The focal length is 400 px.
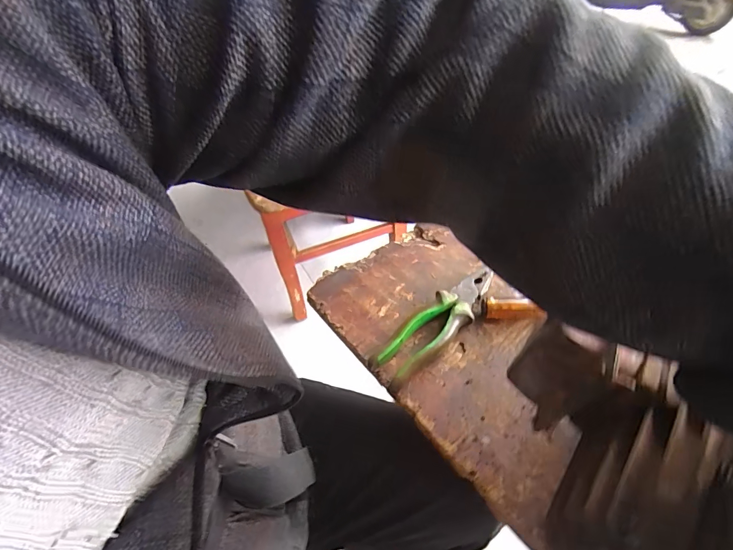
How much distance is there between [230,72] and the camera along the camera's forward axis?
0.168m

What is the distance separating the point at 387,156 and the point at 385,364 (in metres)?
0.281

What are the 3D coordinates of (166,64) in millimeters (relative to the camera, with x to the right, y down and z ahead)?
(-85, -90, 172)

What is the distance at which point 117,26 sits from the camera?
0.159 metres

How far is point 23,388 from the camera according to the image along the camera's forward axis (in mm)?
162

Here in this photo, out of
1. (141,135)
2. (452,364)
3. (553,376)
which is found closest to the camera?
(141,135)

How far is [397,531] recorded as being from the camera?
0.443m

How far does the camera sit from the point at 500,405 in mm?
393

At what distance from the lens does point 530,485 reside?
1.126 ft

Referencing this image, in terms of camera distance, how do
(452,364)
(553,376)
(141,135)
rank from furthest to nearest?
(452,364), (553,376), (141,135)

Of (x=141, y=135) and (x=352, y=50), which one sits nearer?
(x=352, y=50)

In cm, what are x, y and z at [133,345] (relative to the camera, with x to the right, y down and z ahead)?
(-8.5, 2.6, 14.8)

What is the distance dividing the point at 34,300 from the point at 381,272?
0.427m

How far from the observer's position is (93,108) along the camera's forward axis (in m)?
0.159

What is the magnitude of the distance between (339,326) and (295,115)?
325mm

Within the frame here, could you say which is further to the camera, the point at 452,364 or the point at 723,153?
the point at 452,364

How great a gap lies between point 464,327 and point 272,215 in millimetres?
674

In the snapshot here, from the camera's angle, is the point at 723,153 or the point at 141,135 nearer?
the point at 723,153

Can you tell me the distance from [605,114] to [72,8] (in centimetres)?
19.5

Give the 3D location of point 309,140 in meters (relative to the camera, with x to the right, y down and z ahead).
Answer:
(-0.028, -0.066, 0.198)

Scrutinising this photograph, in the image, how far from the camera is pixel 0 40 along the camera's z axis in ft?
0.438

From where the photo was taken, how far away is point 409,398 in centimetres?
40.6

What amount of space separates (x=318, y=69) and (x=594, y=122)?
0.110m
